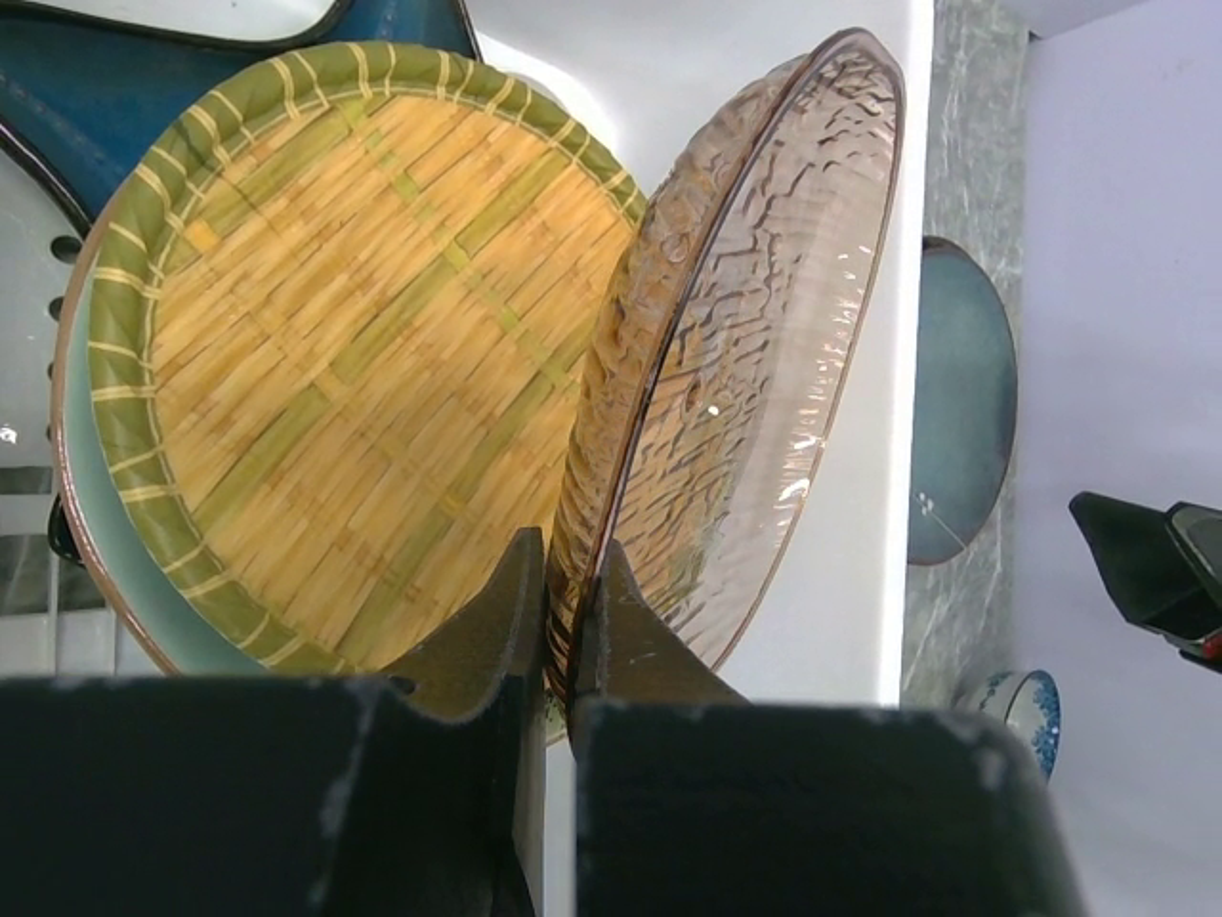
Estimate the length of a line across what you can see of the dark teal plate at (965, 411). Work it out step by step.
Physical size ≈ 20.3 cm
Edges: (957, 553), (973, 263)
Size in pixels = √((973 - 957)² + (553 - 263)²) = 290 px
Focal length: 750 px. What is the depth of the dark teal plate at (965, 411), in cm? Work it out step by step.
Distance = focal length × physical size / size in pixels = 750 × 20.3 / 290 = 52.5 cm
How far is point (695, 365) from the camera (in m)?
0.177
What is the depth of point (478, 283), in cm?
21.7
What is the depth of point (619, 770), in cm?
3.2
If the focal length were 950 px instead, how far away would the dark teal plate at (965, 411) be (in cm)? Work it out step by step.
Distance = focal length × physical size / size in pixels = 950 × 20.3 / 290 = 66.5 cm
